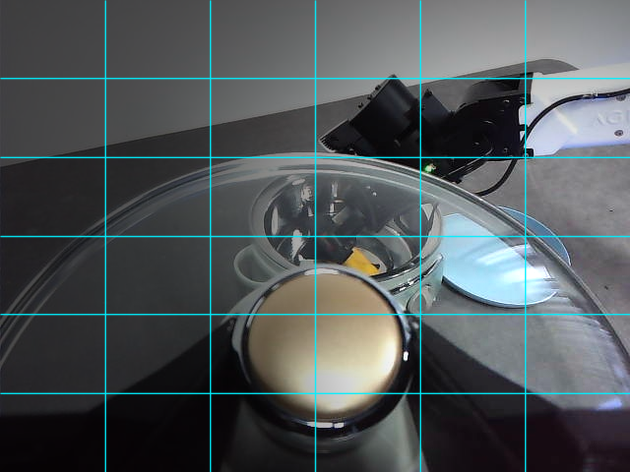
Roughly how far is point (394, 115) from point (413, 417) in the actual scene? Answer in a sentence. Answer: Point (394, 115) and point (413, 417) sit about 14.4 inches from each other.
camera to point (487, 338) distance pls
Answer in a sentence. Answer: Seen from the camera, point (487, 338) lies at a depth of 21.6 inches.
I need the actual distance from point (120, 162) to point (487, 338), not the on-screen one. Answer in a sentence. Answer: In the real scene, point (120, 162) and point (487, 338) are separated by 27.9 inches, point to point.
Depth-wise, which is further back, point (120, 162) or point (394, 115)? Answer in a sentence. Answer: Of point (120, 162) and point (394, 115), the more distant from the viewpoint is point (120, 162).
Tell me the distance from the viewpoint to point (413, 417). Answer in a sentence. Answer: Judging by eye, point (413, 417) is 4.5 inches from the camera.
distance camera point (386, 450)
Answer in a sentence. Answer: The camera depth at point (386, 450) is 5.0 inches.
